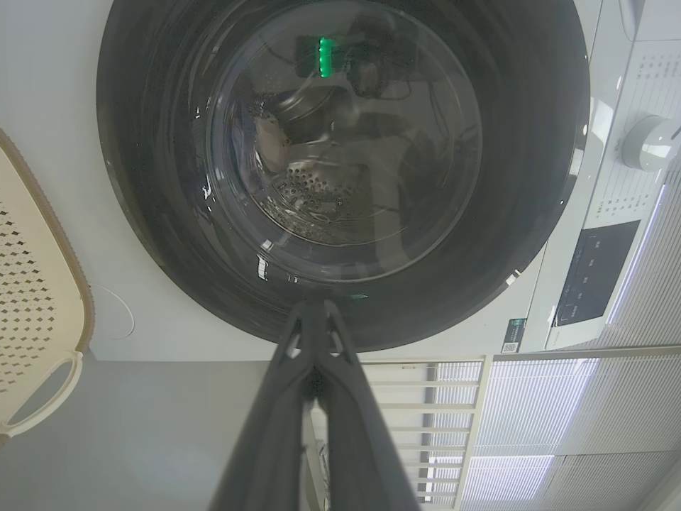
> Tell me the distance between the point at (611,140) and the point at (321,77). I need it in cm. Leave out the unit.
30.3
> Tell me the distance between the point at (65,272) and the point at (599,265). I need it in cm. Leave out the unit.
63.7
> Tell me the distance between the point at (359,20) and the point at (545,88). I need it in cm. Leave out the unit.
17.7
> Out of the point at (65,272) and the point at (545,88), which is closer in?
point at (545,88)
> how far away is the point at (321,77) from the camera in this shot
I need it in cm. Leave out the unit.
35.4
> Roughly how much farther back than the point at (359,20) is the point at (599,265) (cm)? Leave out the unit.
11.5
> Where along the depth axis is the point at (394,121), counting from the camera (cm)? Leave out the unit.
37.2
